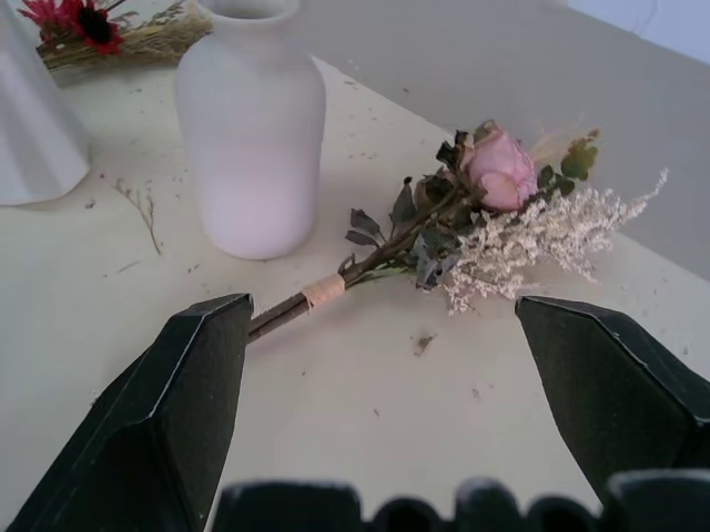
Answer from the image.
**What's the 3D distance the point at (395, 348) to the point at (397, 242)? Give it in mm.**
61 millimetres

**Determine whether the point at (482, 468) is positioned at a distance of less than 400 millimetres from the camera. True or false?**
true

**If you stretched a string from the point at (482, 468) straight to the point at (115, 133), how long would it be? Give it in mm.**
335 millimetres

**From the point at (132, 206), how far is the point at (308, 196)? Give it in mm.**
123 millimetres

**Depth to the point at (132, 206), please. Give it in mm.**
289 millimetres

